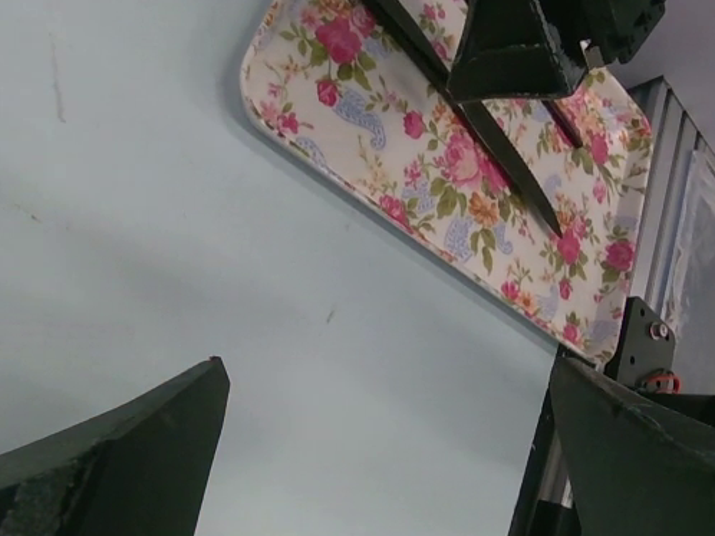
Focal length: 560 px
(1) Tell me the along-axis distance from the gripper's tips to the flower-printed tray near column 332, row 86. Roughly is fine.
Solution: about 18 centimeters
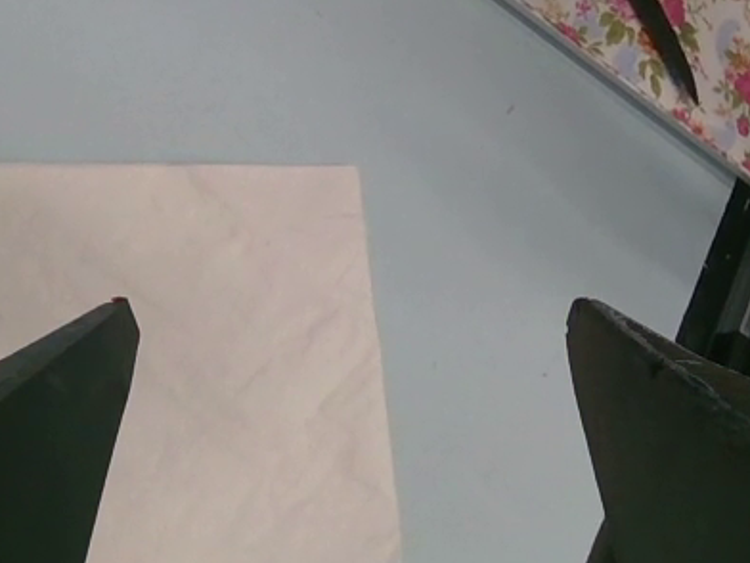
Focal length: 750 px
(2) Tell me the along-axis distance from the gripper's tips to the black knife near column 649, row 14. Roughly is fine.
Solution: about 34 centimeters
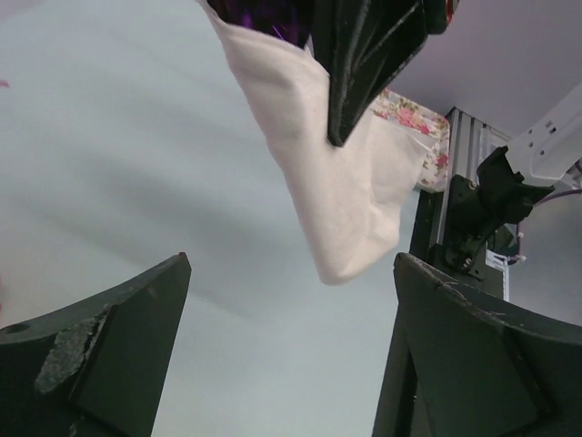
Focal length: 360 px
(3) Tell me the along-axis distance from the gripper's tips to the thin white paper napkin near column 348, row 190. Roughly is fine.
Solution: about 7 centimeters
